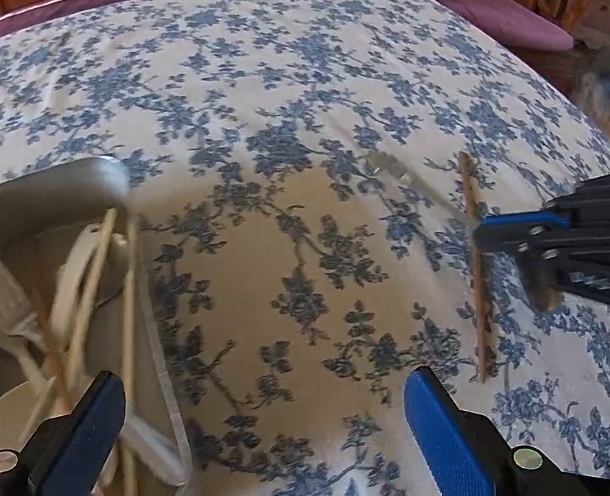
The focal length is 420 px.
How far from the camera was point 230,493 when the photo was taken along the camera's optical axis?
17.6cm

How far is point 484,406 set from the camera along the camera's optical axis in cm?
21.4

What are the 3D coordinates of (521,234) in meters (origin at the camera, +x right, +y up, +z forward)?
(0.124, 0.009, 0.219)

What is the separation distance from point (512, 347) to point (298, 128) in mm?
241

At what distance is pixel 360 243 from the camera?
278 mm

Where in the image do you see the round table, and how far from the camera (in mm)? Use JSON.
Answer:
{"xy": [267, 85], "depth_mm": 392}

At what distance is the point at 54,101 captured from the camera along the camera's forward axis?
1.189 ft

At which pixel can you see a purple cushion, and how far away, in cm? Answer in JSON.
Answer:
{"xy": [493, 9], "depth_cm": 94.4}

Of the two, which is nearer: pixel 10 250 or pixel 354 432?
pixel 354 432

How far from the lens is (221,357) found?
0.724ft

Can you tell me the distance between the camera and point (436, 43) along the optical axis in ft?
1.682

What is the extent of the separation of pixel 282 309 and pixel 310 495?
0.106m

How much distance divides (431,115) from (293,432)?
12.59 inches

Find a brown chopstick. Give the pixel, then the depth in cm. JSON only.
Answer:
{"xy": [475, 270], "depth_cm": 27.1}

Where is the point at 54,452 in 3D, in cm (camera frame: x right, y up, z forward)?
(-5.3, -4.4, 7.1)

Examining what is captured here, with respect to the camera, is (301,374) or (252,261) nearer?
(301,374)

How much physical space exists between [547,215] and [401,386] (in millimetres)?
130

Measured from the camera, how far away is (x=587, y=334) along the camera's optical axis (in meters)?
0.249

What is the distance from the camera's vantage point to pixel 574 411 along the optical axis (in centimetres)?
21.3

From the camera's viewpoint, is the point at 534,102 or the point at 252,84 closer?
the point at 252,84
